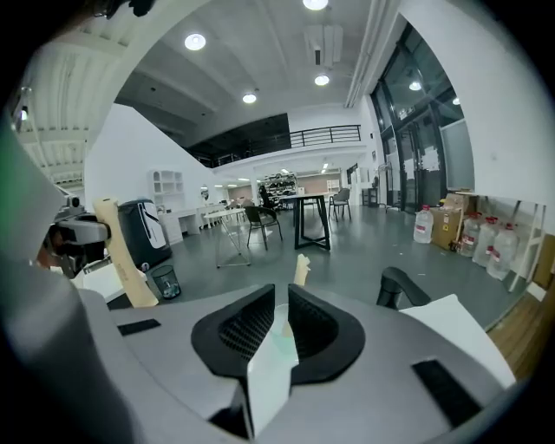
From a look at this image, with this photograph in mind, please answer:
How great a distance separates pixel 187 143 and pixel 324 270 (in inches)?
391.04

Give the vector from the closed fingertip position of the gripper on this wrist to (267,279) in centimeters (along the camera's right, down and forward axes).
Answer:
(-13.3, 55.2, 112.7)

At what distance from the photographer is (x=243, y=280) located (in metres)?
1.248

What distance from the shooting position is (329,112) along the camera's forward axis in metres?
4.966

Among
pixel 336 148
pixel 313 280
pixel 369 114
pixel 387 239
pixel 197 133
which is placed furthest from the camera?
pixel 197 133

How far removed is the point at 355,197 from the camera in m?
5.489

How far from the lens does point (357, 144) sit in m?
4.819

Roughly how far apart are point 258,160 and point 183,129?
18.474ft

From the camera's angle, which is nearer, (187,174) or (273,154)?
(187,174)

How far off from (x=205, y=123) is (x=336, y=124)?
23.417ft

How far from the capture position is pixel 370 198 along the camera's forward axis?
4732mm

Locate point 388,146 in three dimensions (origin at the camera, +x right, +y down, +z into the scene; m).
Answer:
(3.894, -2.647, 3.621)

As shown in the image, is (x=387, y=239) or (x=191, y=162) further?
(x=191, y=162)

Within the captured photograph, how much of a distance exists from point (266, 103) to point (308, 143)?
297.9 cm

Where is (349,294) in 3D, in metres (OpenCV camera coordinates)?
(0.529, 0.590, 0.876)

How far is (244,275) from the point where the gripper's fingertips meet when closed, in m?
1.411

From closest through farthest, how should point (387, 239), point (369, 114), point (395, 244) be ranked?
point (395, 244) < point (387, 239) < point (369, 114)

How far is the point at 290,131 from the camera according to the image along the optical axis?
223.19 inches

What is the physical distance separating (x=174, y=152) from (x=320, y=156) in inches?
227.11

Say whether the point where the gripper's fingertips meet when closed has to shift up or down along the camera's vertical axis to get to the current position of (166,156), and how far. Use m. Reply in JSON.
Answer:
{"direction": "up", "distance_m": 1.863}

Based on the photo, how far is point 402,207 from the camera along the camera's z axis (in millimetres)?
3251

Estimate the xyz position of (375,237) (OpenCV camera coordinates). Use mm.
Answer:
(1523, 293, 1857)

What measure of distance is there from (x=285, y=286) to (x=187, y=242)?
2833 mm

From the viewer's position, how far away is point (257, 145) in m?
6.522

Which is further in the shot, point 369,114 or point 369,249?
point 369,114

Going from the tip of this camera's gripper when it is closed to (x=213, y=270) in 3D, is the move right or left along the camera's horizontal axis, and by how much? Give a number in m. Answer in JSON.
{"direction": "left", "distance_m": 0.844}

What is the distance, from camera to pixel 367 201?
5.014 metres
